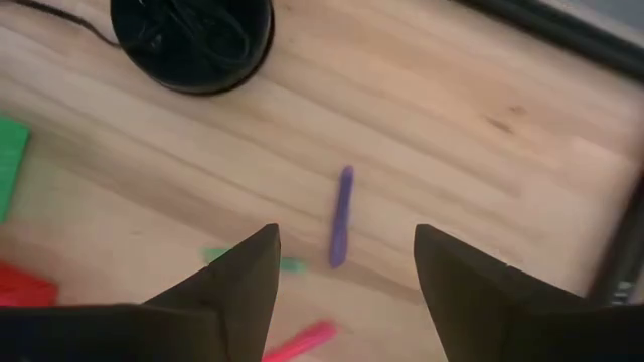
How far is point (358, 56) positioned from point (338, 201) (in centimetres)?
12.9

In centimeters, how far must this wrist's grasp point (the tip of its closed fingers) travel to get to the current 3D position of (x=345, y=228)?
17.6

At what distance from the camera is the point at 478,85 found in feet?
0.949

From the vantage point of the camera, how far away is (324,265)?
28.8cm

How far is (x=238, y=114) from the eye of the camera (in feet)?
0.938

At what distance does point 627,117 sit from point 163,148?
1.368ft

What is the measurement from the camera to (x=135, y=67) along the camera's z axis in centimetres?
28.4

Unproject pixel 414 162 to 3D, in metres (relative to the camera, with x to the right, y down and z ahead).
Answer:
(0.084, -0.018, 0.289)

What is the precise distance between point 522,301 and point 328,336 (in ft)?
0.824

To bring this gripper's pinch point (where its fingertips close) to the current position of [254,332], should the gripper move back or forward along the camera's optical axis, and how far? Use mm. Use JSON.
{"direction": "back", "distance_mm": 35}

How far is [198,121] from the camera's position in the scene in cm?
28.5

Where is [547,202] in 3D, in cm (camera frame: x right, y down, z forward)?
(20.6, 1.8, 29.1)

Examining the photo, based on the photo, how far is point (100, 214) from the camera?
285mm

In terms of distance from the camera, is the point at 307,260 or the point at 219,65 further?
the point at 307,260

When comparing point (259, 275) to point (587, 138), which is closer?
point (259, 275)

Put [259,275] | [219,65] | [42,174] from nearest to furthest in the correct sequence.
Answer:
[259,275] < [219,65] < [42,174]

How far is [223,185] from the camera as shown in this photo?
0.286 metres

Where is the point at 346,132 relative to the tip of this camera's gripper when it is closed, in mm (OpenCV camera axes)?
(14, -63, 178)

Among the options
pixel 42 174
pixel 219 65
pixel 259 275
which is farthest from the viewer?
pixel 42 174

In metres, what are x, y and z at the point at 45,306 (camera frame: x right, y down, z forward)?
(-0.233, 0.105, 0.275)

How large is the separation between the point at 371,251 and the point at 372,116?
120mm

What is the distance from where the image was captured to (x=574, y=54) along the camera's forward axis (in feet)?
0.953

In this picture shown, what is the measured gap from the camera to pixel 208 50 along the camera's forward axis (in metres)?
0.255

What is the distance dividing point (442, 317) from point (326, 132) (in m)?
0.217

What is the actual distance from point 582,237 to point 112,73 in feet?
1.460

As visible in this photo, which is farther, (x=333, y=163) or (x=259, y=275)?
(x=333, y=163)

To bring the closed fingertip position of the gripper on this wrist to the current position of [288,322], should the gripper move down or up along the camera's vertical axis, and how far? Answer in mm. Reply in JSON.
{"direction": "down", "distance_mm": 105}
